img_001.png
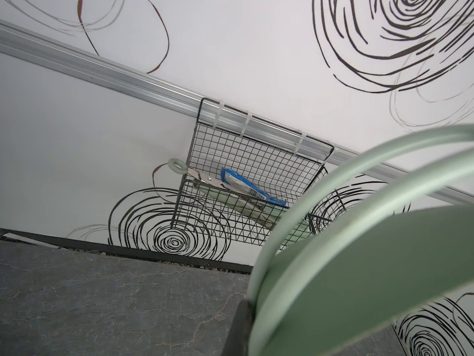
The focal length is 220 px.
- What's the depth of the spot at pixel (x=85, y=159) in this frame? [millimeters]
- 486mm
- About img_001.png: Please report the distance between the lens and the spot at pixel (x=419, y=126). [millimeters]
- 428mm
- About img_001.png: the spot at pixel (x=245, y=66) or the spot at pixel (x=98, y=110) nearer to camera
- the spot at pixel (x=245, y=66)
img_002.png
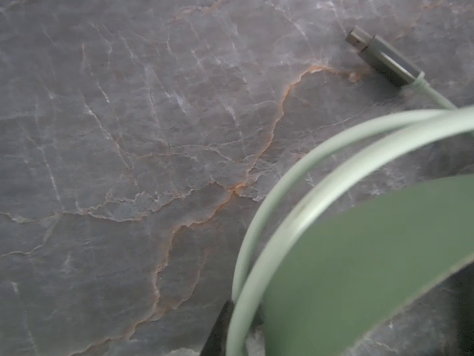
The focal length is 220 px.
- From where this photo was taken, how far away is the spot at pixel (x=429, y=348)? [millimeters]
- 111mm
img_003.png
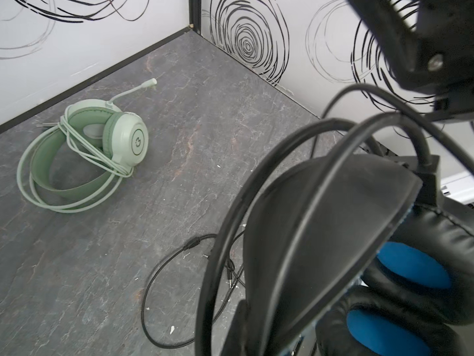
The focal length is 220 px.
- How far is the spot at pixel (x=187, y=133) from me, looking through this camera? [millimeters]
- 577mm
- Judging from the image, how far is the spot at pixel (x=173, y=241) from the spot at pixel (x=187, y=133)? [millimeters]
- 255mm
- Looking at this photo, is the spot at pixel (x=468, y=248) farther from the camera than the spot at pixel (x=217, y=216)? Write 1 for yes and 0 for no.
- 0
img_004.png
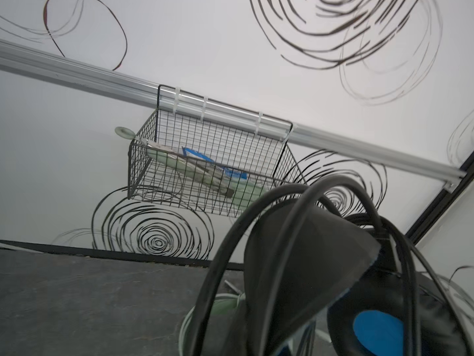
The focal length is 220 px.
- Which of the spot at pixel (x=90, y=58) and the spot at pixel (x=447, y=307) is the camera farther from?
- the spot at pixel (x=90, y=58)
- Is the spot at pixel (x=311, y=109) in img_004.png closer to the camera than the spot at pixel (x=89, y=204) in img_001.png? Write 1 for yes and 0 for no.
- 1
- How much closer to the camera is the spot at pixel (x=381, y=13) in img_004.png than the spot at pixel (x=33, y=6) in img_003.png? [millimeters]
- 98mm
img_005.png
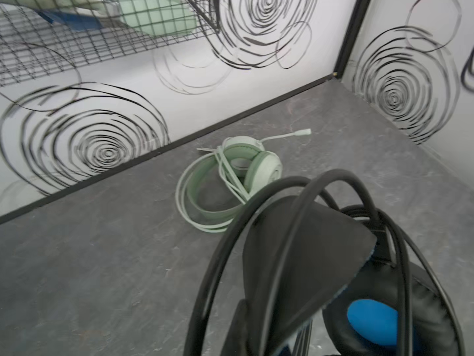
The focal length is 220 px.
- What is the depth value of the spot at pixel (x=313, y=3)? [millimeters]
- 559mm
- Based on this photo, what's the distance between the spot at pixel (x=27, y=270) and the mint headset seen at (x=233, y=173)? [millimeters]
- 426mm
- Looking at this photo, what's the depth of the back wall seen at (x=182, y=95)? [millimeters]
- 568mm
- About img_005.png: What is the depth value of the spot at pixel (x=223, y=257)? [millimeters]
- 95mm
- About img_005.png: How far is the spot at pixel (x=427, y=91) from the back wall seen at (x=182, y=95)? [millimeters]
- 648mm
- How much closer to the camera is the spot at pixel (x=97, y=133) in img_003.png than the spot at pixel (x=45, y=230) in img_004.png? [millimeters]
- 130mm
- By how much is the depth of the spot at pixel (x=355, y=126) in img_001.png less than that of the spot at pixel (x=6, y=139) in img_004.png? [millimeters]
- 67mm
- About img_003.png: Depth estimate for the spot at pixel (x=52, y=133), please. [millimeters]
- 463mm
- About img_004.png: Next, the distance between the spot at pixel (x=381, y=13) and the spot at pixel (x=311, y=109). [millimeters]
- 192mm
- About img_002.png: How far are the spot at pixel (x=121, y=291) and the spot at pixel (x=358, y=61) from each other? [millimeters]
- 176mm
